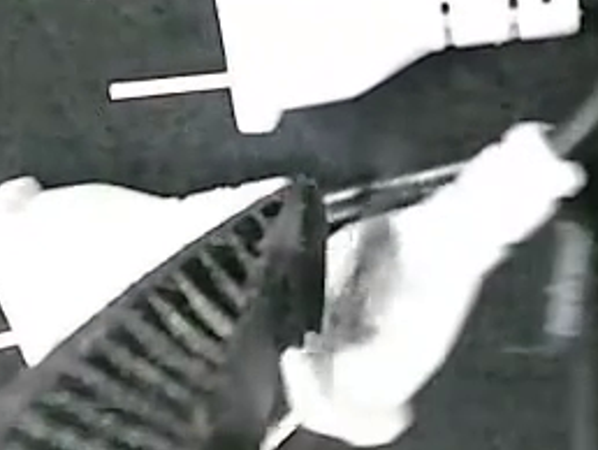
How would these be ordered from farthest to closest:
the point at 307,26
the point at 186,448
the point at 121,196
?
the point at 121,196 > the point at 307,26 > the point at 186,448

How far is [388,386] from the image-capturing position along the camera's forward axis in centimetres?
12.8

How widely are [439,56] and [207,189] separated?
1.49 inches

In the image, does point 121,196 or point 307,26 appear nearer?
point 307,26

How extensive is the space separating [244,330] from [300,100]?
2.8 cm

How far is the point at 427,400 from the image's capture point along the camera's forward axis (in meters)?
0.147

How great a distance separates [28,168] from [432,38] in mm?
63

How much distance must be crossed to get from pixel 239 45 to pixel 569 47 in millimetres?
38

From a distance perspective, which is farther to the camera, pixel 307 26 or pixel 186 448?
pixel 307 26

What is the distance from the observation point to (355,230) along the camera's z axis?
131mm

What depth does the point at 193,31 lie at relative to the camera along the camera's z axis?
0.131 meters

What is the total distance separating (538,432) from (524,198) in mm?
39

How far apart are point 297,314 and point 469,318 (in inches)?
1.12

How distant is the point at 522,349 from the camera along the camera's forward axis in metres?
0.139

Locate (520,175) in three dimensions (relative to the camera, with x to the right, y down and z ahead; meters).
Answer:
(0.026, -0.006, 0.121)

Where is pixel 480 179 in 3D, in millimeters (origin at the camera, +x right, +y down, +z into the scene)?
(21, -5, 123)

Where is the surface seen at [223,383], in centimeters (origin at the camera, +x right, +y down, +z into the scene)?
(-0.7, 1.4, 10.1)

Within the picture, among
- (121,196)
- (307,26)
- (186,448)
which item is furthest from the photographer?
(121,196)

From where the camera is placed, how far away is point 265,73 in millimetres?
120

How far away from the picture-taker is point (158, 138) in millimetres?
140

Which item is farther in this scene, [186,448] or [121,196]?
[121,196]

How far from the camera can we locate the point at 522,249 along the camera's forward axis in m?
0.132

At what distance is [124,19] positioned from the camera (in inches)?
5.25
